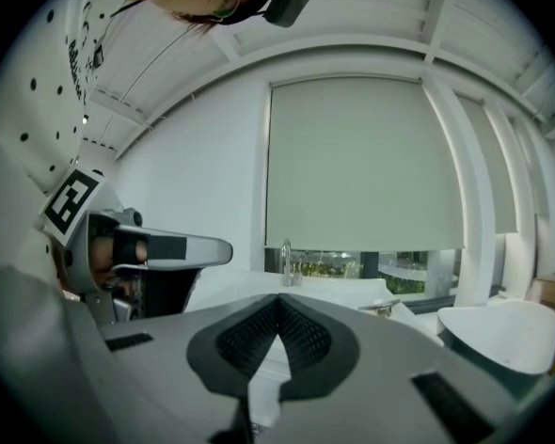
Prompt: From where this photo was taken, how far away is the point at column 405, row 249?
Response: 28.4 inches

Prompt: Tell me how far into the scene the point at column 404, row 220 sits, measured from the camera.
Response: 28.9 inches

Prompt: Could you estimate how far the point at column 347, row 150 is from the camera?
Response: 34.7 inches

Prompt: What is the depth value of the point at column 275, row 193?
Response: 40.6 inches

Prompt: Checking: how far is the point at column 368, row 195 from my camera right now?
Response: 32.5 inches

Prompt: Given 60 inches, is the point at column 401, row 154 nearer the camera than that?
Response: yes

